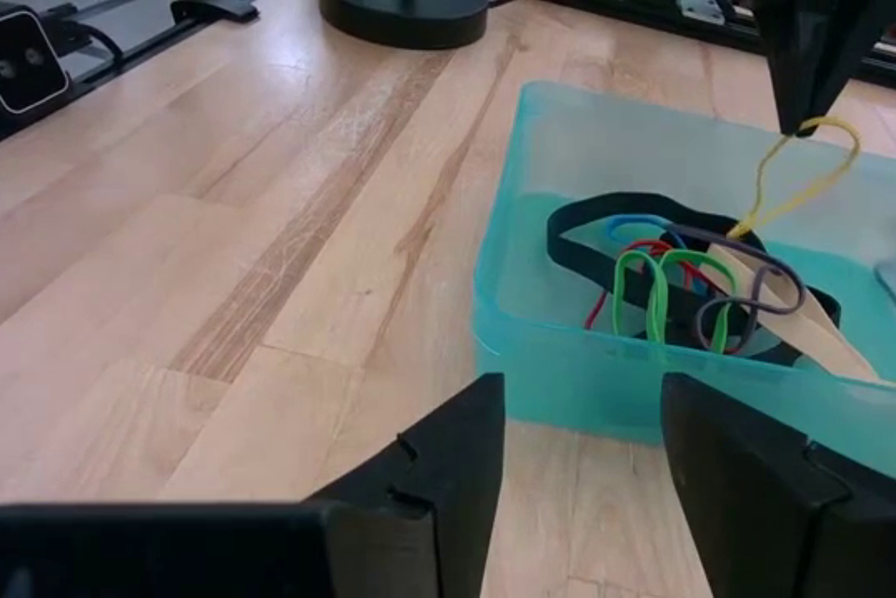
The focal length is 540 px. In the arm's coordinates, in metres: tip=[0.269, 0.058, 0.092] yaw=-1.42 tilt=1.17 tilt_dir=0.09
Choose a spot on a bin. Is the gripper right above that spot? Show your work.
Bin: at (560, 358)
Where the gripper would land: (514, 581)
Offset right in the image ≈ 0.008 m
Offset up in the image ≈ 0.058 m
Image right, in the arm's axes = (cos(yaw), sin(yaw)) = (cos(-1.42), sin(-1.42)) = (0.150, -0.989)
Image up, in the arm's axes = (-sin(yaw), cos(yaw)) = (0.989, 0.150)
Move = offset right * image right + offset up * image up = 0.008 * (0.150, -0.989) + 0.058 * (0.989, 0.150) = (0.059, 0.001) m
New position = tip + move = (0.269, 0.058) + (0.059, 0.001) = (0.328, 0.059) m
Length of the move = sqrt(0.059^2 + 0.001^2) = 0.059 m
Lined up (within 0.02 m)? 0.059 >= 0.02, so no
